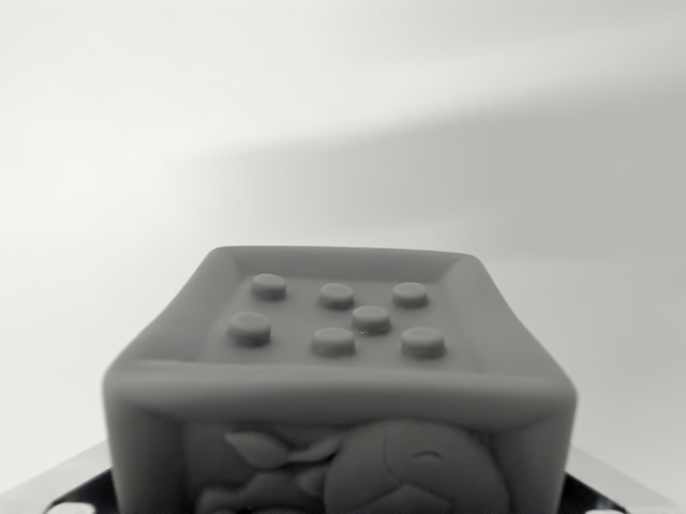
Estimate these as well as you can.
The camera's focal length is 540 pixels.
(1) From the viewpoint of this shot, is pixel <438, 118> under 0.4 m away?
Solution: yes
(2) Could you check which is nearer to the camera, pixel <507, 290> or pixel <125, 28>?
Solution: pixel <125, 28>
(3) Calculate the distance from pixel <507, 290> to pixel <309, 171>.
Solution: 0.097 m
(4) In terms of distance from the camera, does pixel <309, 171> exceed pixel <642, 426>?
Solution: no
(5) depth of pixel <519, 228>
Solution: 0.222 m
(6) Less than 0.45 m from the camera: is that where pixel <174, 272> is?
Solution: yes
(7) What's the spatial distance between pixel <174, 272> and pixel <642, 426>?
Solution: 0.219 m
(8) Straight-line distance, pixel <438, 118> to pixel <125, 28>?
Solution: 0.120 m
